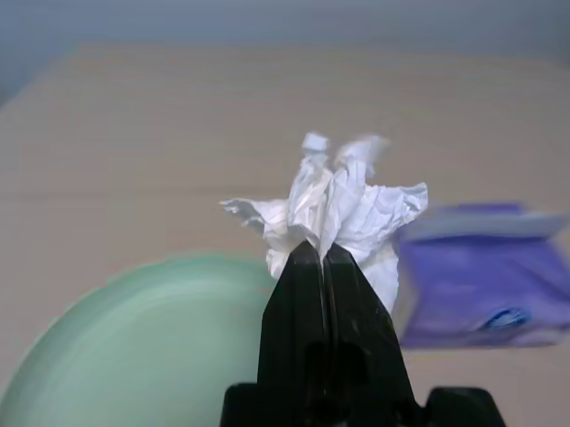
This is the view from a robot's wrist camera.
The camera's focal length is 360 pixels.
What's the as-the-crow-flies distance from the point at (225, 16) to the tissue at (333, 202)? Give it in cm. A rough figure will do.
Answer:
approx 116 centimeters
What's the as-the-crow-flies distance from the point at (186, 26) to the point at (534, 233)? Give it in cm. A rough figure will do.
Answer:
approx 115 centimeters
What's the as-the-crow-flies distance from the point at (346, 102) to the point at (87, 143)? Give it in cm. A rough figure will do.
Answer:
approx 41 centimeters
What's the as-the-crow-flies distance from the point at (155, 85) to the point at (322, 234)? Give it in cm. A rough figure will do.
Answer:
approx 62 centimeters
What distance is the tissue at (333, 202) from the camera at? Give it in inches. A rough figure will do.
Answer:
It's about 5 inches away.
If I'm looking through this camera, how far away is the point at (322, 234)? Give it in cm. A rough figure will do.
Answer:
Around 12 centimeters.
